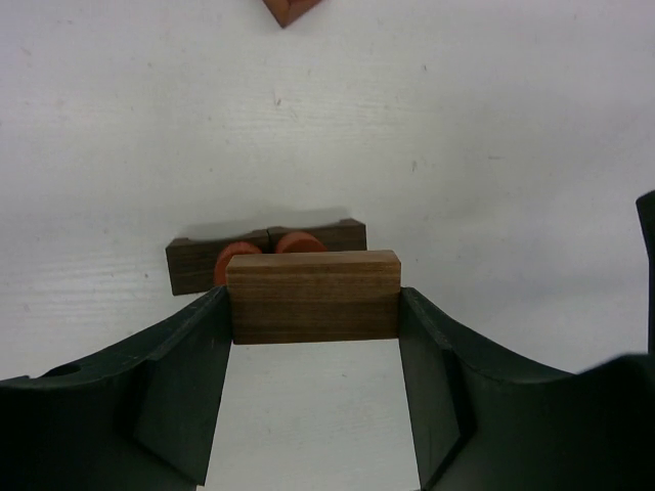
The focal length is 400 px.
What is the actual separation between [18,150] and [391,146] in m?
0.23

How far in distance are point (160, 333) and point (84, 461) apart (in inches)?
1.45

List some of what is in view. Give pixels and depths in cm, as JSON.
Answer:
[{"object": "dark brown plank", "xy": [194, 264], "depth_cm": 23.3}, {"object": "light brown rectangular wood block", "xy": [312, 297], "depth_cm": 13.9}]

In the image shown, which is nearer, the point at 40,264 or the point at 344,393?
the point at 40,264

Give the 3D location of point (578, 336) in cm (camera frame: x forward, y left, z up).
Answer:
(36.1, -22.4, -8.0)

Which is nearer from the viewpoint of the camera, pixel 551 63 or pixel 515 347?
pixel 551 63

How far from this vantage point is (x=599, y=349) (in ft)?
1.21

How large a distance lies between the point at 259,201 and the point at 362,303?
147mm

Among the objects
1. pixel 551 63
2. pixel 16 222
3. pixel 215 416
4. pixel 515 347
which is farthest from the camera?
pixel 515 347

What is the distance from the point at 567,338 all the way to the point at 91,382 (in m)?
0.39

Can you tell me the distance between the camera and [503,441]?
0.06m

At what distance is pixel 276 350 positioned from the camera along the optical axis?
288mm

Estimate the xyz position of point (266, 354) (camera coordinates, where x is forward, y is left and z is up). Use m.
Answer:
(0.287, 0.049, -0.076)

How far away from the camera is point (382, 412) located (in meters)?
0.32

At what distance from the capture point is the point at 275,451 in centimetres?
30.3

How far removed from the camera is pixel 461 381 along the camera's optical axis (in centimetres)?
7.4

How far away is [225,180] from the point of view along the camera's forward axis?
0.847 feet

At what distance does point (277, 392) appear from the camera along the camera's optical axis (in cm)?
29.4
